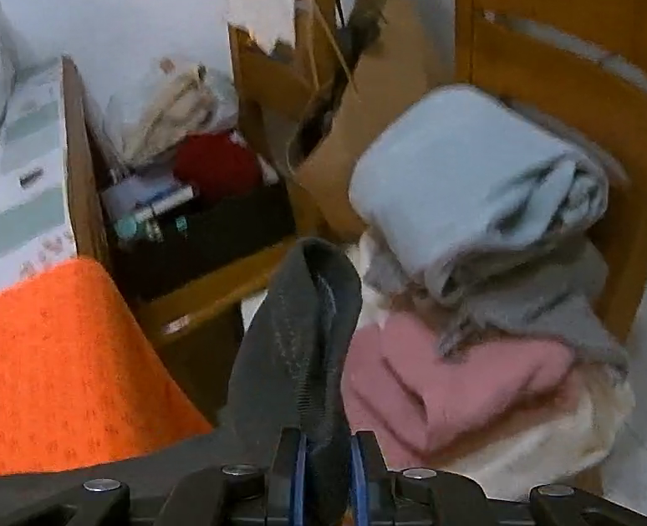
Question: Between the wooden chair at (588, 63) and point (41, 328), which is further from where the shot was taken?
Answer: wooden chair at (588, 63)

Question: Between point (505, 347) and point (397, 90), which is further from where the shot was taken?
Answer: point (397, 90)

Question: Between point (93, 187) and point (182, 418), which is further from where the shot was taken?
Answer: point (93, 187)

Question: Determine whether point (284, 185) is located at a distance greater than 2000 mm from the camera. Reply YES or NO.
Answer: NO.

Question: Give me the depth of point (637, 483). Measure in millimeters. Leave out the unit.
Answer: 1020

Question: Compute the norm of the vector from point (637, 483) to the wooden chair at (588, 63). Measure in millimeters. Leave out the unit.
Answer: 790

